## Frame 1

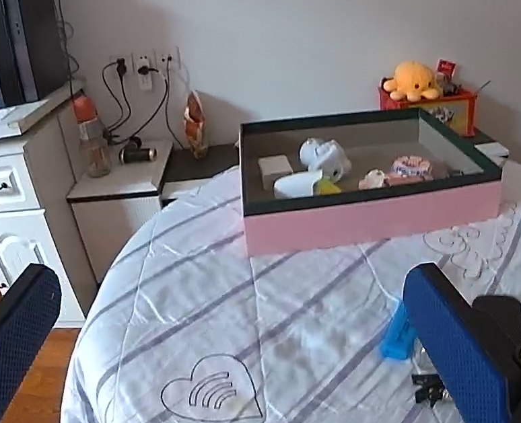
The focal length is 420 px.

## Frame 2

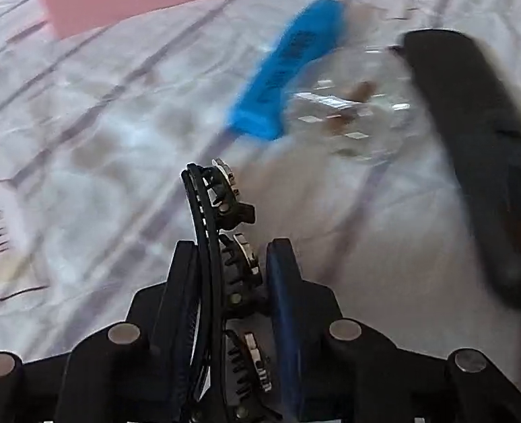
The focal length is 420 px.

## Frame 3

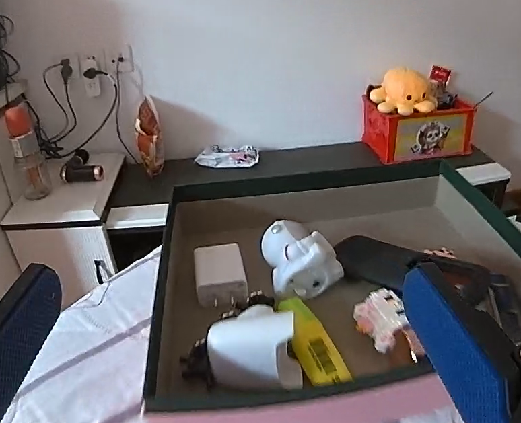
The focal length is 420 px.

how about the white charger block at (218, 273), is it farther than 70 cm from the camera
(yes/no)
no
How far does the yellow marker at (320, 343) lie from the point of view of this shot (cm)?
26.6 cm
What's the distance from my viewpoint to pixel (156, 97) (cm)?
122.1 cm
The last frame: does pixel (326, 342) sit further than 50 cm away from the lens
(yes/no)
no
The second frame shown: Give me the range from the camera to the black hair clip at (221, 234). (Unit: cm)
12.3 cm
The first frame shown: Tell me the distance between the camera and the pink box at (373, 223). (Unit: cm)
40.1 cm
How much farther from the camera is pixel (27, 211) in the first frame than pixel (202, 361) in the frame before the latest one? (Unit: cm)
93.0 cm
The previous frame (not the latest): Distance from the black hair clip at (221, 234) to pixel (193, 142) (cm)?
5.4 cm
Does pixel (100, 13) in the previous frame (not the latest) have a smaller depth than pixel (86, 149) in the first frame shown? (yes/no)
yes
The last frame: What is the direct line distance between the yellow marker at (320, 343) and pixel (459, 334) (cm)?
19.4 cm
